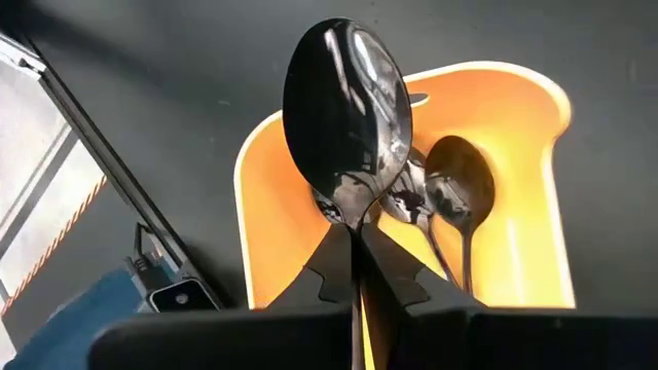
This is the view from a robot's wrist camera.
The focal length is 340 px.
1. Compute the depth of the dark shiny spoon near 345,97 in camera coordinates. Measure in cm.
~10.6 cm.
2. check: width of the dark shiny spoon near 345,97 < 11 cm?
Yes.
3. Please report the distance between the lens and the black spoon near 405,201. Measure in cm.
~19.5 cm.
